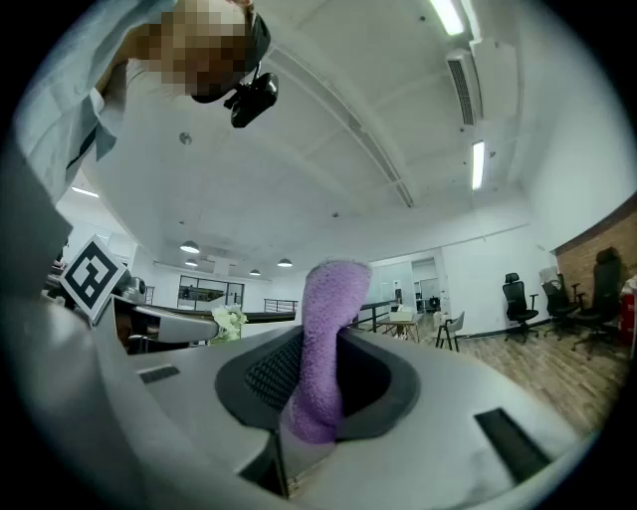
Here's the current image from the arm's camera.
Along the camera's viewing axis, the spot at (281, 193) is 349.5 centimetres out.
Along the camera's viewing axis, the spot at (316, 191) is 346.1 centimetres out.
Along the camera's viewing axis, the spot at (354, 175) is 297.1 centimetres out.
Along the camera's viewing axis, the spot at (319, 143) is 225.8 centimetres out.
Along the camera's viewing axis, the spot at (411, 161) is 235.1 centimetres out.
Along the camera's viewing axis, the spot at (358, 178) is 304.4 centimetres out.
